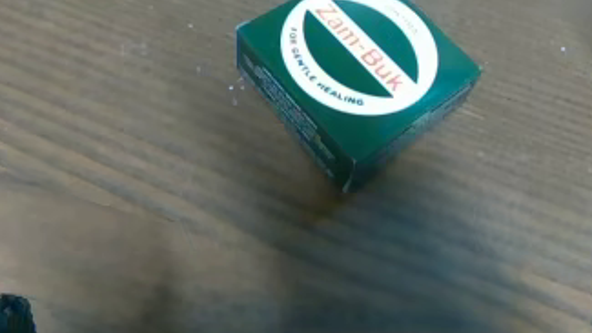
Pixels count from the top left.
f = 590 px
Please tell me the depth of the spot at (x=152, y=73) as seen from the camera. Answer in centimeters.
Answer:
Approx. 22 centimeters
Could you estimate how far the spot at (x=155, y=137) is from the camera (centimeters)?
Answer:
Approx. 21 centimeters
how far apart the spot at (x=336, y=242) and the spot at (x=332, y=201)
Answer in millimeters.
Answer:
Approx. 15 millimeters
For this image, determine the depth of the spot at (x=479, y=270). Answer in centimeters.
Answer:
Approx. 20 centimeters
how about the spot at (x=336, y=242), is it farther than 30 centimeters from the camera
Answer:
No
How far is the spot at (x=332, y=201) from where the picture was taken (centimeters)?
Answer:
Approx. 21 centimeters
